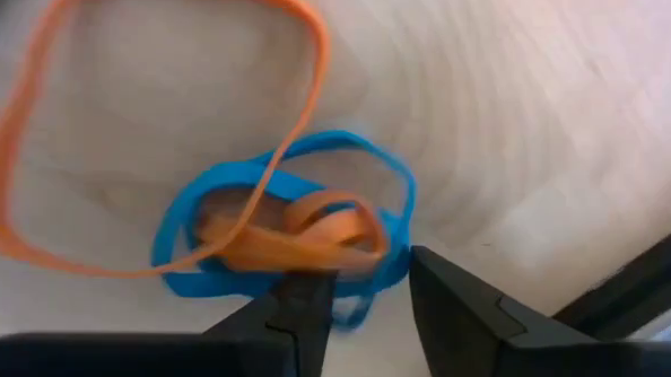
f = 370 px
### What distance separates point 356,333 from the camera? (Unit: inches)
4.8

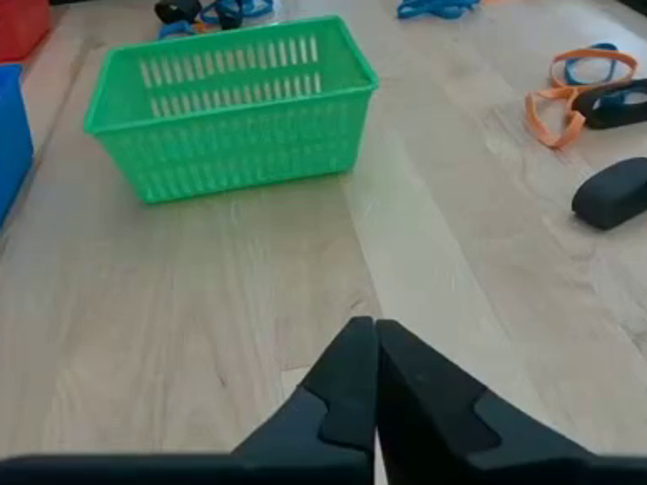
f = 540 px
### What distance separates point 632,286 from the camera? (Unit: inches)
9.4

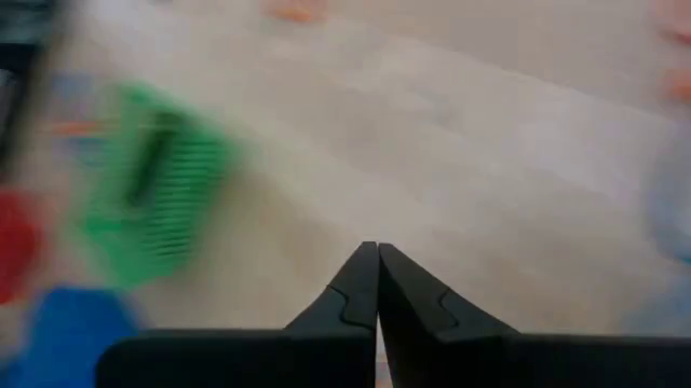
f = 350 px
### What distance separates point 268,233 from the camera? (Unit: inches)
10.9

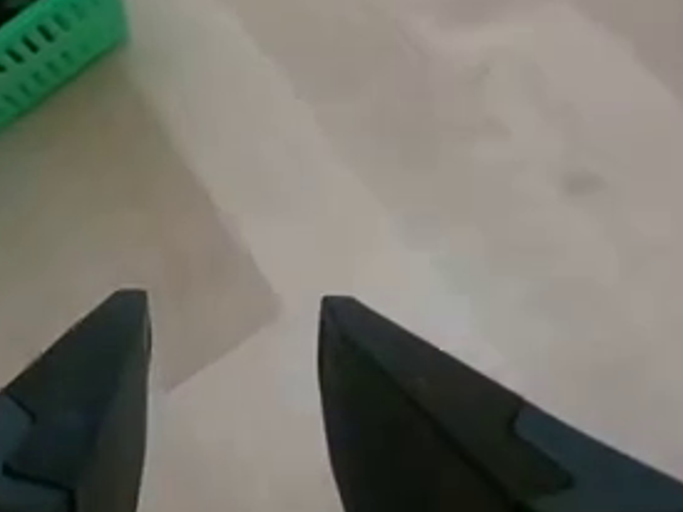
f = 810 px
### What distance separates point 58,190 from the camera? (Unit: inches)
11.6

